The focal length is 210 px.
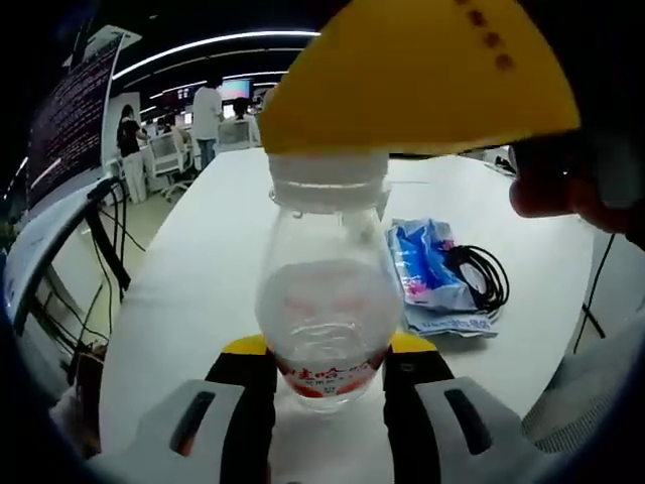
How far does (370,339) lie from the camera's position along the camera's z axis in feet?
0.24

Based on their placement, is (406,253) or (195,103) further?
(195,103)

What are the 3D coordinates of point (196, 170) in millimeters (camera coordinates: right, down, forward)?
(-1951, -1016, 2568)

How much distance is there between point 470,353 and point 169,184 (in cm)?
347.6

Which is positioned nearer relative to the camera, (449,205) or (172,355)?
(172,355)

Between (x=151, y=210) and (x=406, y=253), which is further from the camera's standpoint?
(x=151, y=210)

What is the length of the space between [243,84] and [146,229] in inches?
97.46

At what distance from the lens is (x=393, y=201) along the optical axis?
0.45 meters

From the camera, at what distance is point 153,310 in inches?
7.31

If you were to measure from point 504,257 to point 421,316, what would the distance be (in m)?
0.26

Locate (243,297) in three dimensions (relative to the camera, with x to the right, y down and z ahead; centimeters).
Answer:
(-9.7, 6.5, 22.2)

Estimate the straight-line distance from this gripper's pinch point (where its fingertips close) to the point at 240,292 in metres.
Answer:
0.14

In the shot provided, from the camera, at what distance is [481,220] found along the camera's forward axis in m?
0.41

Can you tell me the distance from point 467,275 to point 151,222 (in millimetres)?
2688

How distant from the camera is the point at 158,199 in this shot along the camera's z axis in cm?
229.1

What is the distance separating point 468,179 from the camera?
715mm

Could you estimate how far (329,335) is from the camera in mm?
70

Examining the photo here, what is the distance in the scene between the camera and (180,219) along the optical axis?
363 mm

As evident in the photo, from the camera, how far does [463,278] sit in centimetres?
21.6

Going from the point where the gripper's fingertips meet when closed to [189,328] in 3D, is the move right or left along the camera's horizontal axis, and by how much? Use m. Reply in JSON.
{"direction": "left", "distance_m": 0.146}

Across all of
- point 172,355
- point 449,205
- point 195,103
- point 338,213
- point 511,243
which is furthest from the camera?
point 195,103

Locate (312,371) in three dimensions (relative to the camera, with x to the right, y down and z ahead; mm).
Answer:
(-7, 53, 75)

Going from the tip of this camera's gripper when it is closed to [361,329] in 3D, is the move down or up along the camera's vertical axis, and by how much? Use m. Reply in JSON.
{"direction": "up", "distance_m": 0.019}

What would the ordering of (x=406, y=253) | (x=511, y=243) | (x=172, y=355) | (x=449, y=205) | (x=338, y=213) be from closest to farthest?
(x=338, y=213) → (x=172, y=355) → (x=406, y=253) → (x=511, y=243) → (x=449, y=205)

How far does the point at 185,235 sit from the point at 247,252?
0.14m

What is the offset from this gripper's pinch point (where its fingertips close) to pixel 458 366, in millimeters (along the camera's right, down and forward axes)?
(129, 73, 30)

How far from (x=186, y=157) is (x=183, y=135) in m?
0.32
